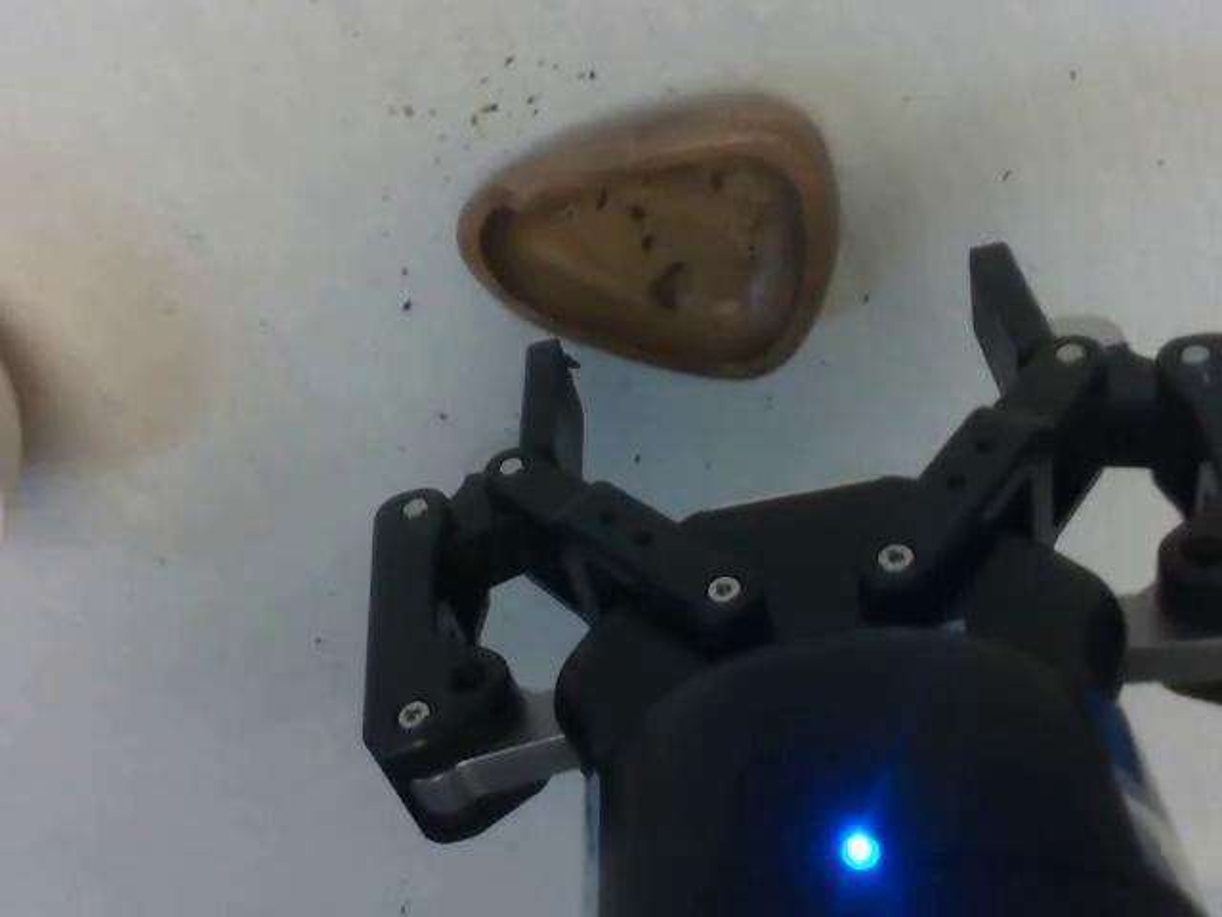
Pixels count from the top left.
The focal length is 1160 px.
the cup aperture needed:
68 mm
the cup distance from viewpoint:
301 mm
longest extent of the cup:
96 mm
